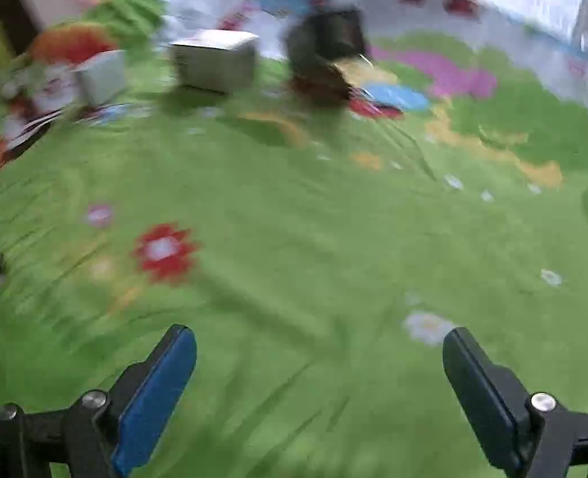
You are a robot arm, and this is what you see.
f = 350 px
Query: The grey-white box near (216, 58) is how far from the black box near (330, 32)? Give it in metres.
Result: 0.095 m
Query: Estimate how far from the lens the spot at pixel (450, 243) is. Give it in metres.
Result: Around 0.146 m.
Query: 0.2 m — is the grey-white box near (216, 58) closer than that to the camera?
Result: No.
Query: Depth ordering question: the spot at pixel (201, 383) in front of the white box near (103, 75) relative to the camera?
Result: Yes.
